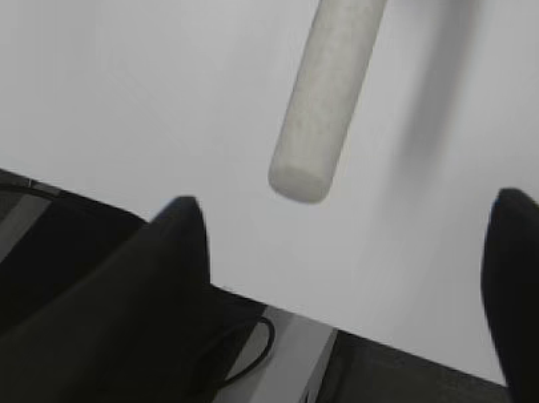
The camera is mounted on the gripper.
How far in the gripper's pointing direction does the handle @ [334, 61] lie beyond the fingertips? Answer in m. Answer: That'd be 0.069 m.
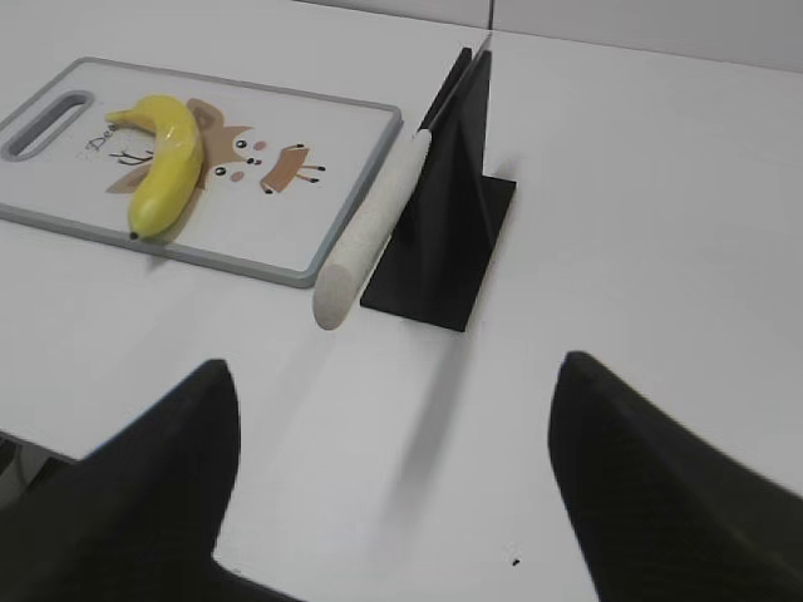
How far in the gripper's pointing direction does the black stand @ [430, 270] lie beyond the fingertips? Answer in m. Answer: That'd be 0.275 m.
